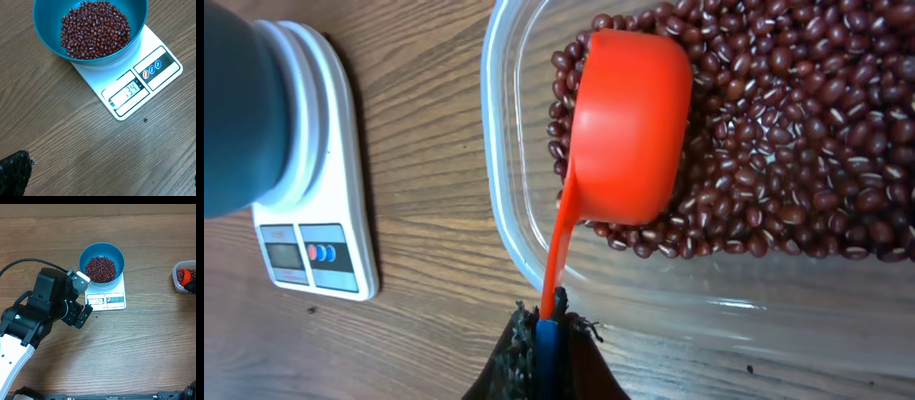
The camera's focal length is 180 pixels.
**Question:** How much distance separates the camera from the white scale at <152, 70>? Tell me briefly.
**Answer:** Around 30.4 cm.

**Question:** How far back from the lens is the display at <129, 89>? Tell me briefly.
**Answer:** 30.5 cm, roughly.

**Question:** What distance is the blue bowl at <90, 27> from the camera at? Tell me briefly.
**Answer:** Maybe 30.0 cm.

**Question:** Which is nearer in depth, the point at <35, 24> or the point at <171, 108>? Tell me briefly.
**Answer:** Pretty sure it's the point at <35, 24>.

**Question:** If you measured straight from the display at <129, 89> to the point at <165, 91> with a ruler, what would you get? Tell me briefly.
**Answer:** 6.9 cm

